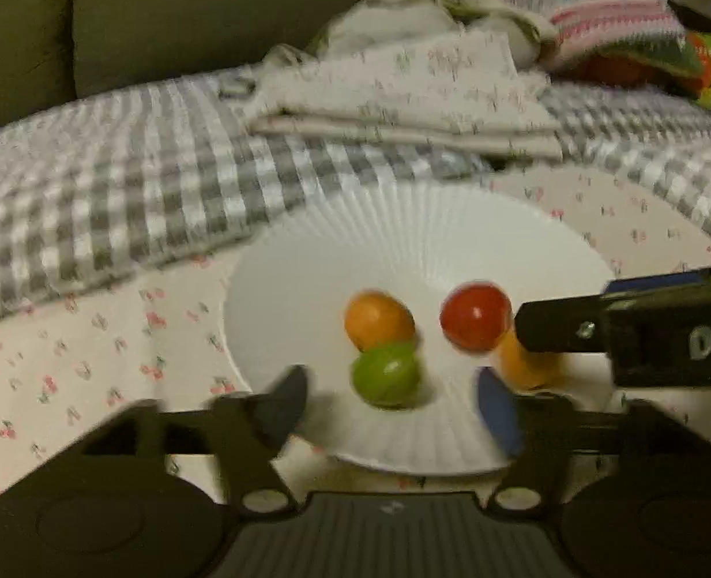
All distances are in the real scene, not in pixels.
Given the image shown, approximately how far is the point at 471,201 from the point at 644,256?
0.457 ft

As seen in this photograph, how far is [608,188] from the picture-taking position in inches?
12.65

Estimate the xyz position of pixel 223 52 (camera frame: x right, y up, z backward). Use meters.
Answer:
(-0.242, 0.413, -0.653)

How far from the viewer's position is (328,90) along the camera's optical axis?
1.355 feet

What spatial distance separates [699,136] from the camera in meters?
0.458

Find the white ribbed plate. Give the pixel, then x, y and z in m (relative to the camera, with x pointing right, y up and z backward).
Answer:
(427,243), at (0.047, 0.030, -0.280)

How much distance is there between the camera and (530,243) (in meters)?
0.258

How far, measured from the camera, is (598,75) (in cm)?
53.0

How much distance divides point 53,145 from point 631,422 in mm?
571

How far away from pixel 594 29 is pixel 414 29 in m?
0.253

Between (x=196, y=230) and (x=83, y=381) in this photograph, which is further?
(x=196, y=230)

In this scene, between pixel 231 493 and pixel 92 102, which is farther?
pixel 92 102

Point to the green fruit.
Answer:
(386, 374)

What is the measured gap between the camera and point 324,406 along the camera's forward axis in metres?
0.181

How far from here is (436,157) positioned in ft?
1.145

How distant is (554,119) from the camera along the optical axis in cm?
40.9

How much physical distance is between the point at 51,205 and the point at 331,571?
35.9cm

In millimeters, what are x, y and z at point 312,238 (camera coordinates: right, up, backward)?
(-27, 31, -267)

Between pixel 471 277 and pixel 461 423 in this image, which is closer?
pixel 461 423
